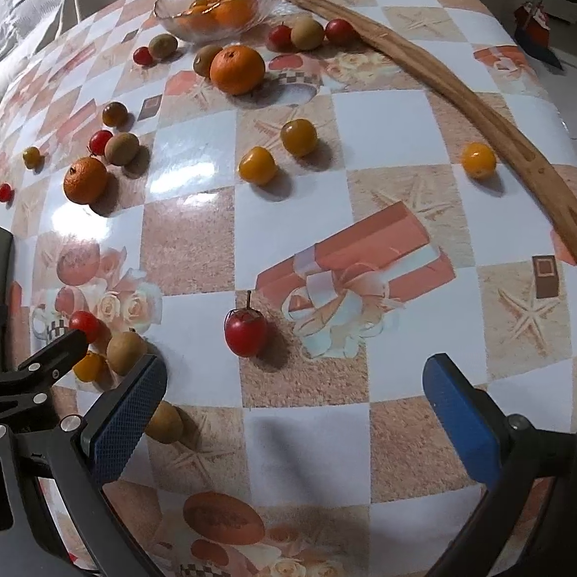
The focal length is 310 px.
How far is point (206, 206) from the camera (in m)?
0.18
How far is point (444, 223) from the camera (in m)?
0.15
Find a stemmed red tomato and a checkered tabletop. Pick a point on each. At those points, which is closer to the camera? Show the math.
Stemmed red tomato: at (246, 331), depth ~ 13.7 cm
Checkered tabletop: at (380, 129), depth ~ 17.0 cm
Depths: 13.7 < 17.0
Answer: stemmed red tomato
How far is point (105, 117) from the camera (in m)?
0.19
